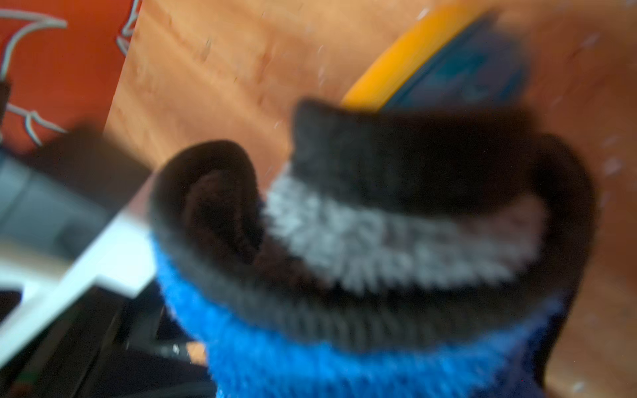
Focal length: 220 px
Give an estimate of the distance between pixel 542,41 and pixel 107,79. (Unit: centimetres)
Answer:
approximately 61.4 centimetres
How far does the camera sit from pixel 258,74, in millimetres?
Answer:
approximately 222 millimetres
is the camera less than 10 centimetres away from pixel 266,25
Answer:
nope
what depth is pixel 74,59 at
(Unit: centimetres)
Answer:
approximately 38.8 centimetres
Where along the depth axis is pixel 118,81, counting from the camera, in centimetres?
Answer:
approximately 43.7 centimetres
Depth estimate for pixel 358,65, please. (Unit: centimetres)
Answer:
approximately 16.5 centimetres
